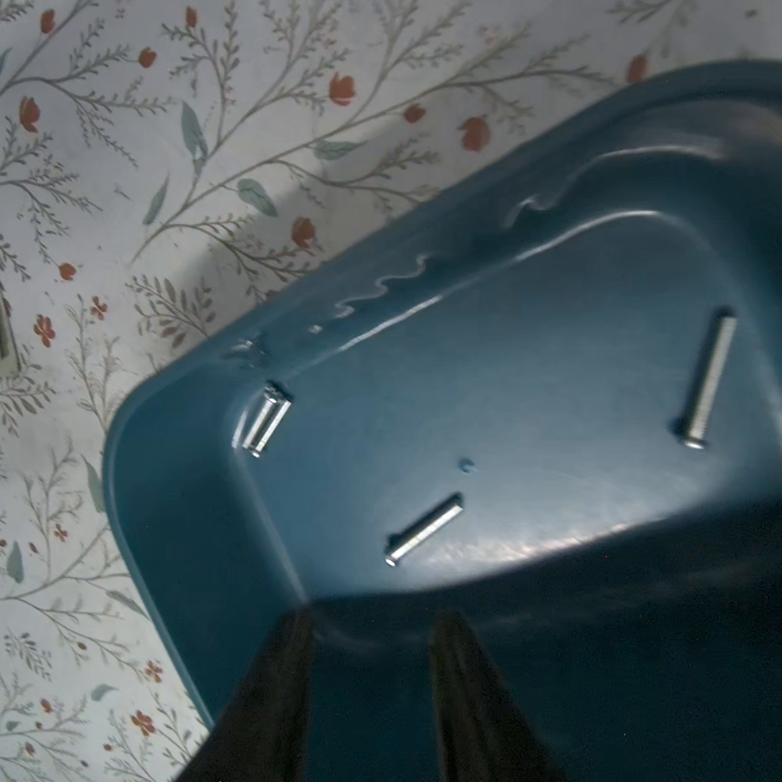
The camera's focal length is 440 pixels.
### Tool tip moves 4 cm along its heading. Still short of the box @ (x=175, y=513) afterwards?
Yes.

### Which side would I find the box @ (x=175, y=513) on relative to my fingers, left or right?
Left.

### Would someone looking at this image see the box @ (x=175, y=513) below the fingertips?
No.

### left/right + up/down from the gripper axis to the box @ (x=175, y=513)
8.5 cm to the left, 4.0 cm down.

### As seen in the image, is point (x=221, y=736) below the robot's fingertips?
Yes.

